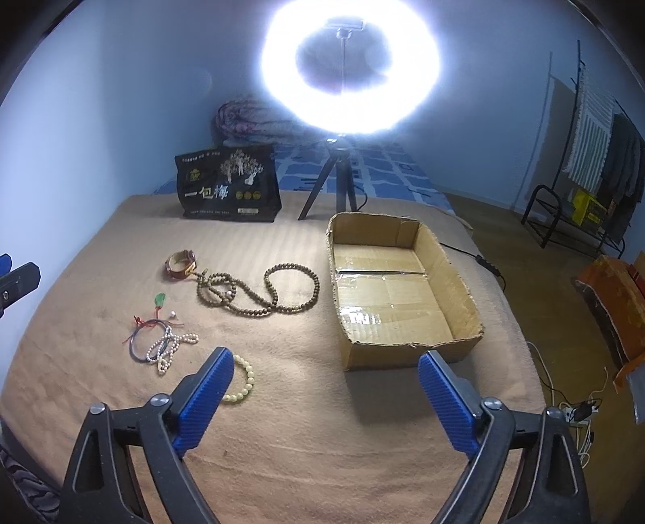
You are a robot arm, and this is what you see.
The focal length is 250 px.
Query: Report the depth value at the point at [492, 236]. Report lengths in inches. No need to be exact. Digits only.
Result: 49
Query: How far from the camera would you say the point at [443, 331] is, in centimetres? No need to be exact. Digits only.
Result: 31
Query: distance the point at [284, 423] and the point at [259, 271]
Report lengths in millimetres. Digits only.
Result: 239
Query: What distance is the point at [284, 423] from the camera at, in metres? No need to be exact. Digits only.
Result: 0.22
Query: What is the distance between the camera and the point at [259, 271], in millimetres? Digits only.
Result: 389
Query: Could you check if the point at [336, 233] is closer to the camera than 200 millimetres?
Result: Nope.
